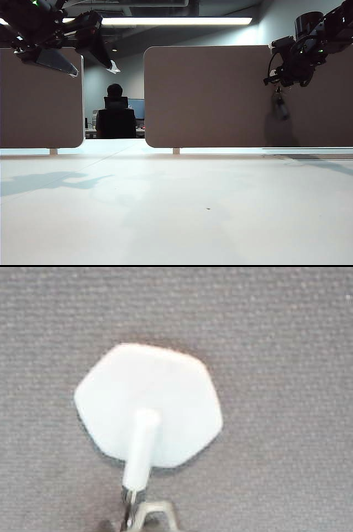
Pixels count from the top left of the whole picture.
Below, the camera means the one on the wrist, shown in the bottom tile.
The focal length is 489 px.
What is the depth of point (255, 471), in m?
0.124
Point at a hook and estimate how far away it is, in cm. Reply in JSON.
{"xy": [149, 406], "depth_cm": 11.2}
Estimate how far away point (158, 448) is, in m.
0.118
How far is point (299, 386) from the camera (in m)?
0.110
